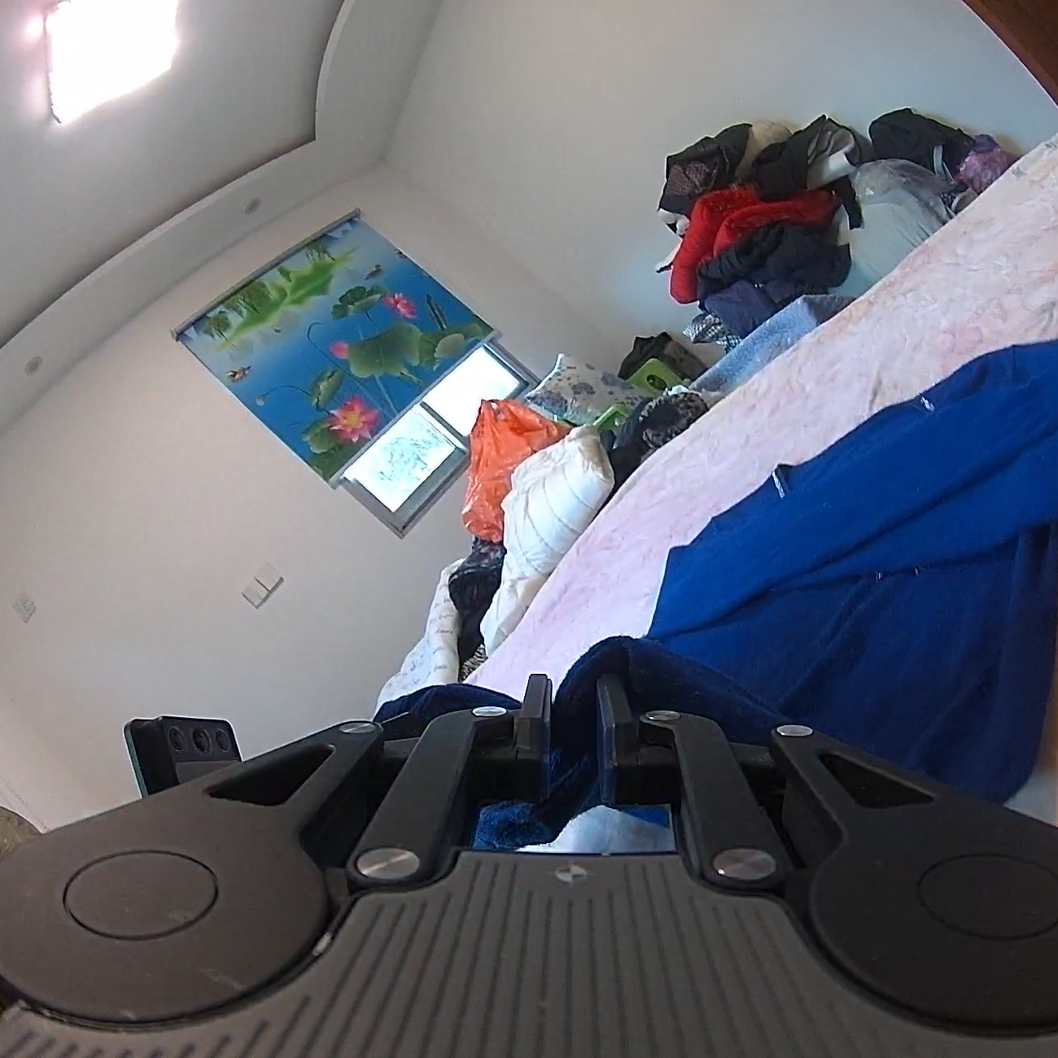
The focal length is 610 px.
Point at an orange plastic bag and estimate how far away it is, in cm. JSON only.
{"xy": [510, 431], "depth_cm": 162.5}
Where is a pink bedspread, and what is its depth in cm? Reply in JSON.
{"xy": [998, 288], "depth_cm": 41.6}
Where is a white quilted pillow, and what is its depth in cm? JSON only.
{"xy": [560, 490], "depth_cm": 123.5}
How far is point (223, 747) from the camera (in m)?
0.361
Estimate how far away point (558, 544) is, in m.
1.238
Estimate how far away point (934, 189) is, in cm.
149.7
